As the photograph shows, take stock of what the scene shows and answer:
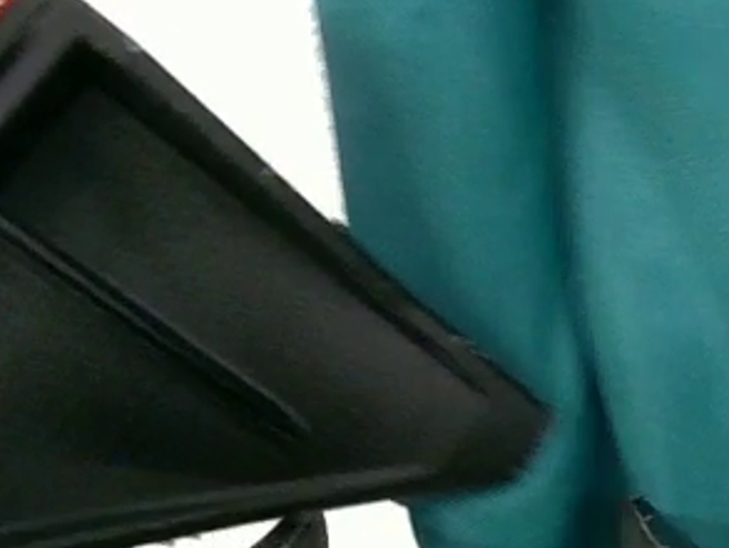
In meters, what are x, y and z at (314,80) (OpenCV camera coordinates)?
(-0.008, -0.034, 0.182)

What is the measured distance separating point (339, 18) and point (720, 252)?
59 mm

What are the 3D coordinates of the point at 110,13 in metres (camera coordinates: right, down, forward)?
(-0.055, -0.057, 0.233)

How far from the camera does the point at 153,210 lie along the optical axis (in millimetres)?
123

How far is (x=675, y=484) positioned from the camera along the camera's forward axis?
0.13 meters

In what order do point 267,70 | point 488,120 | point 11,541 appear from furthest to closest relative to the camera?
1. point 267,70
2. point 488,120
3. point 11,541

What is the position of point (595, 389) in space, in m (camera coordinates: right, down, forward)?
(0.034, 0.017, 0.141)

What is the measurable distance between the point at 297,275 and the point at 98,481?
1.38 inches

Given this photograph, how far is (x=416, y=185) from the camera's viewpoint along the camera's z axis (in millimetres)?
136

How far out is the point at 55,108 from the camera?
0.12 meters

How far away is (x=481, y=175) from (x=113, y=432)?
58 mm

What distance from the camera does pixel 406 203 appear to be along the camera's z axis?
13.7cm

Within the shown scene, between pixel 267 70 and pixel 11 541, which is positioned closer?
pixel 11 541

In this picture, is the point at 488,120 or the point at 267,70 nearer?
the point at 488,120

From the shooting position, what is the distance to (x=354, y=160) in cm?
14.0

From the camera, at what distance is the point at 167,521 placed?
11.8 cm

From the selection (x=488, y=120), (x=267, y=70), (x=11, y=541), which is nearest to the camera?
(x=11, y=541)

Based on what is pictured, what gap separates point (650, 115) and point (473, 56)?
0.02 meters

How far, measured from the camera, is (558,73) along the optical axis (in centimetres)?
13.4

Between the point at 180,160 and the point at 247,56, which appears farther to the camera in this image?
the point at 247,56

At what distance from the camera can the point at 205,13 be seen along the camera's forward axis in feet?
0.67

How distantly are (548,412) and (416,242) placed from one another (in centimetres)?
3.0
